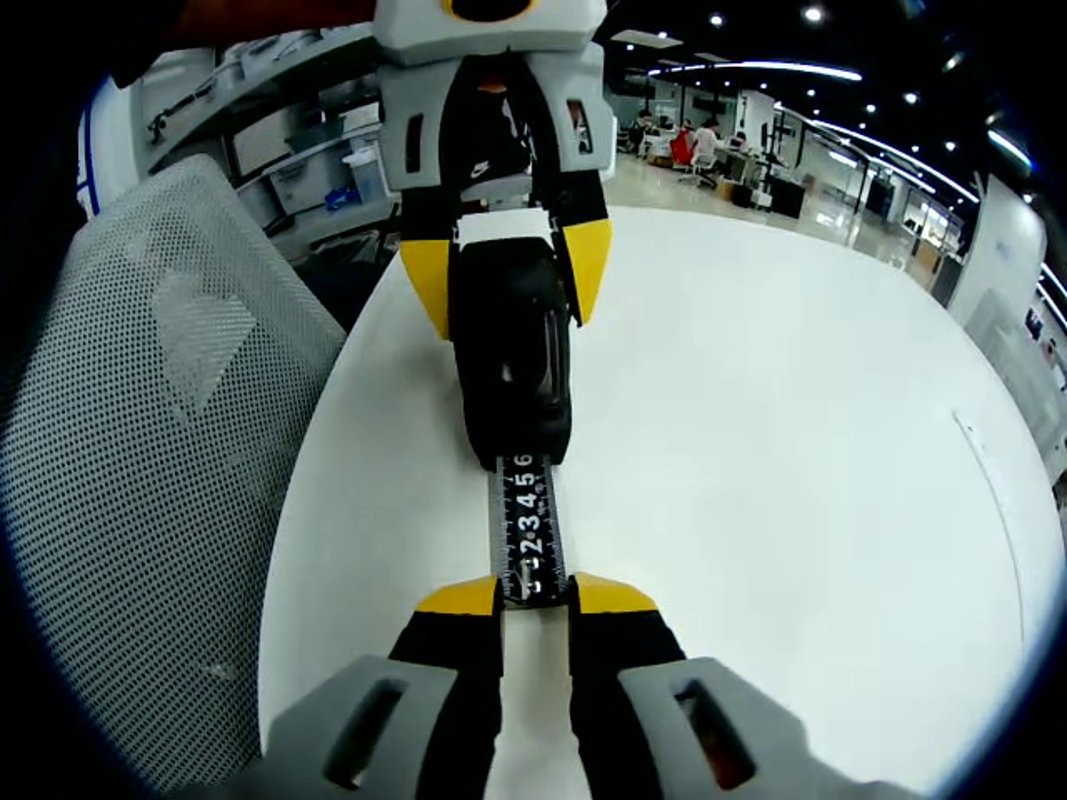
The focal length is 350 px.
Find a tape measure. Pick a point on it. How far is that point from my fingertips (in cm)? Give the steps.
Where the fingertips would meet: pixel (549, 572), depth ≈ 12.5 cm
Tape measure: pixel (530, 570), depth ≈ 11.4 cm
Ahead = object depth - fingertip depth = 11.4 - 12.5 = -1.1 cm
Right of the fingertips ≈ -0.7 cm
Down from the fingertips ≈ -0.6 cm
Total distance = √(ahead² + right² + down²) = √((-1.1)² + (-0.7)² + (-0.6)²) = 1.4 cm
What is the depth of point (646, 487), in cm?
15.3
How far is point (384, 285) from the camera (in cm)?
29.8
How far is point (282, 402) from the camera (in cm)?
18.7
